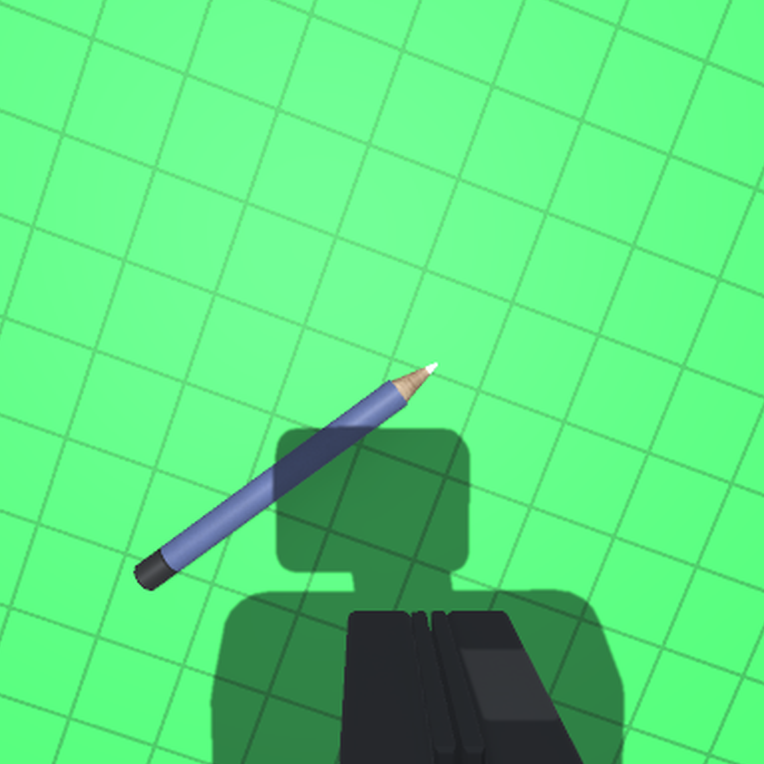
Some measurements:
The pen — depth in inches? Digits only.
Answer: 9.2
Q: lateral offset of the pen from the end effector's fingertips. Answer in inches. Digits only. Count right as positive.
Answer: -1.5
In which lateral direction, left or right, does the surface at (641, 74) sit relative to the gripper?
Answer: right
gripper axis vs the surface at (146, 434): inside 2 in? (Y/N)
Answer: N
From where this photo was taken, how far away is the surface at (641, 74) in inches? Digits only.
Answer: 9.2
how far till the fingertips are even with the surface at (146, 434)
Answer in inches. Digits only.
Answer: 4.9
